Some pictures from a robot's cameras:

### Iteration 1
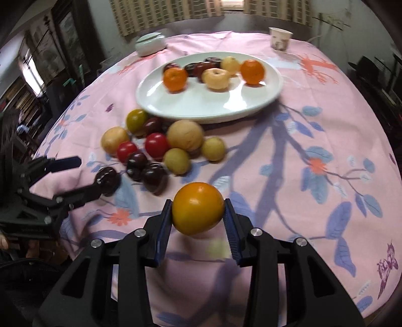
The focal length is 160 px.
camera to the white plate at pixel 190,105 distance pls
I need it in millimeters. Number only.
227

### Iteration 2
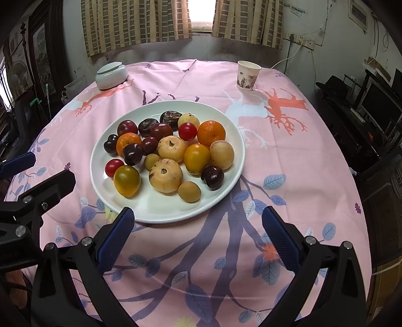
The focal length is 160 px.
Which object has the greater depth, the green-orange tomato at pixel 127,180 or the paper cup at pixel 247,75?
paper cup
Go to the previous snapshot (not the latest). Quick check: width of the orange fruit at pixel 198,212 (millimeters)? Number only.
38
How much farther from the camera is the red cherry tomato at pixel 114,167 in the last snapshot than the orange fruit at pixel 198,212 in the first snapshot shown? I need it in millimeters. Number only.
107
